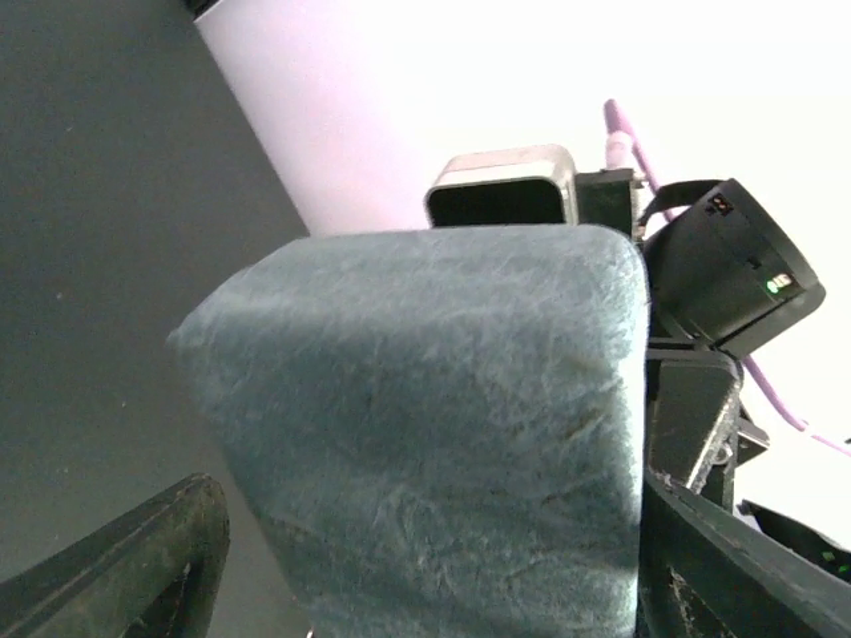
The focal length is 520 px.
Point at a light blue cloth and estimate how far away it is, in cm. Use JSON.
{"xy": [420, 398], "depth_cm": 7.2}
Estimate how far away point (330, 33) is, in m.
0.699
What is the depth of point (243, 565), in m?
0.384
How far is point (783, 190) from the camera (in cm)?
57.6
